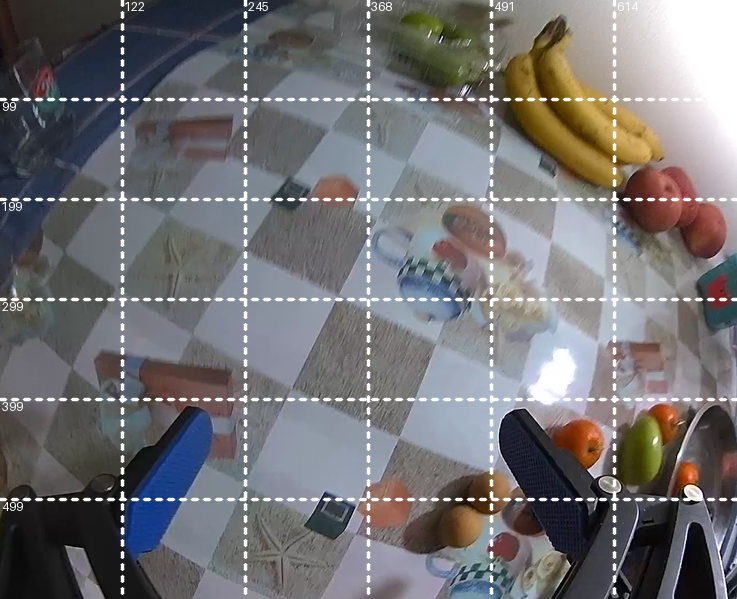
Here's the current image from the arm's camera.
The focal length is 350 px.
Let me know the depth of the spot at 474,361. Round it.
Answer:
About 21 cm
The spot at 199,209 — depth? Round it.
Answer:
About 21 cm
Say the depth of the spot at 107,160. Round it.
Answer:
About 21 cm
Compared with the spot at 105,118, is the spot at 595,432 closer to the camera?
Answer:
Yes
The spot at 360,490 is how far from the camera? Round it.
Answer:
About 17 cm
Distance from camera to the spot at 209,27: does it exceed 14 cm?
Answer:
Yes
